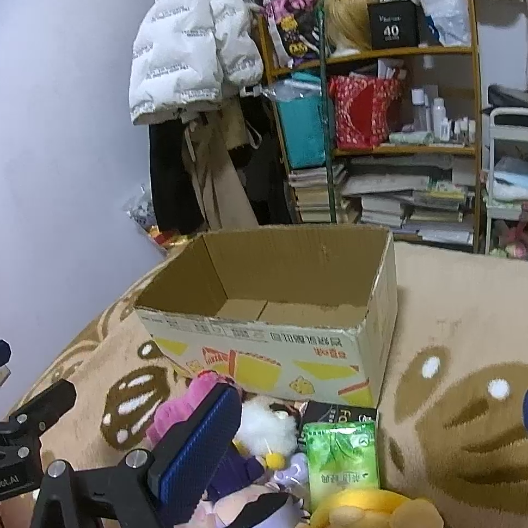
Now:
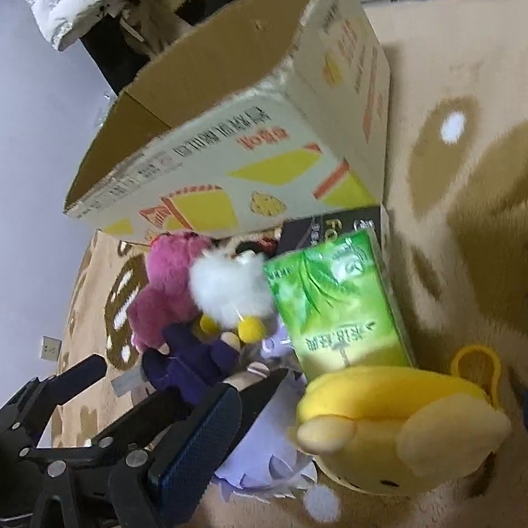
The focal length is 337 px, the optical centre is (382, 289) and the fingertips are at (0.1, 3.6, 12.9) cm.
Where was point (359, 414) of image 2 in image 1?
[367, 507]
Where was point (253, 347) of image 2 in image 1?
[272, 472]
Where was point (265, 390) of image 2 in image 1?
[278, 497]
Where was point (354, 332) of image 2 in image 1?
[354, 477]
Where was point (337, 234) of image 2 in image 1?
[350, 420]
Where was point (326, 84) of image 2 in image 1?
[373, 333]
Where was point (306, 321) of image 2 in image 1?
[325, 464]
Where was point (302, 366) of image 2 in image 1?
[312, 491]
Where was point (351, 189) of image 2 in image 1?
[364, 395]
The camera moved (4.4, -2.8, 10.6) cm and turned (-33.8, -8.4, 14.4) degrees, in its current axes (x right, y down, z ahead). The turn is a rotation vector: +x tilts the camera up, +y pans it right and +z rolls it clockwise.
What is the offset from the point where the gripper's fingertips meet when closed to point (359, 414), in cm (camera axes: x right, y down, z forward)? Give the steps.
Same point in image 1: (367, 507)
Lens distortion: too large to triangulate
Estimated depth ~ 9.4 cm
Right of the camera ~ -0.7 cm
Down from the camera ~ 3.7 cm
From the fingertips = (right, down, depth) - fingertips = (-0.7, 3.7, 9.4) - (0.1, 3.6, 12.9) = (-0.8, 0.1, -3.5) cm
Would closing now pinch that exact spot? maybe
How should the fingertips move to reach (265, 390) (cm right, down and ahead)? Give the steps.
Same point in image 1: (278, 497)
Lens distortion: too large to triangulate
Estimated depth ~ 16.2 cm
Right of the camera ~ -6.1 cm
Down from the camera ~ 5.2 cm
From the fingertips = (right, down, depth) - fingertips = (-6.1, 5.2, 16.2) - (0.1, 3.6, 12.9) = (-6.2, 1.6, 3.3) cm
Would closing now pinch that exact spot? no
